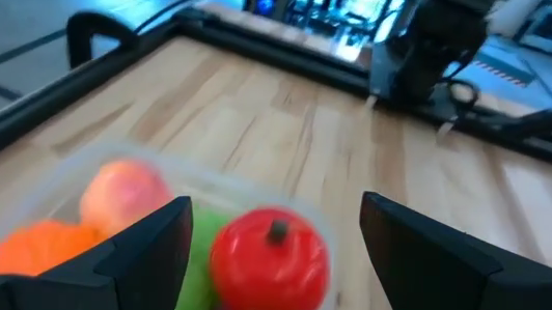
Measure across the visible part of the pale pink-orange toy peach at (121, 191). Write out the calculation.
Actual size ≈ 4.8 cm
Edges: (80, 217), (158, 170)
Size in pixels = √((158 - 80)² + (217 - 170)²) = 91 px
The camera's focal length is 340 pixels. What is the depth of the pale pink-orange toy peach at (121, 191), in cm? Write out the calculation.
Depth = focal length · actual size / size in pixels = 340 · 4.8 / 91 = 17.9 cm
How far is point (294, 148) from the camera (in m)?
0.369
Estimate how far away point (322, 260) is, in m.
0.155
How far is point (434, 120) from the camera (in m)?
0.464
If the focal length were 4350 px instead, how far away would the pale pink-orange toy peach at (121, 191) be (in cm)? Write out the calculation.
Depth = focal length · actual size / size in pixels = 4350 · 4.8 / 91 = 229.5 cm
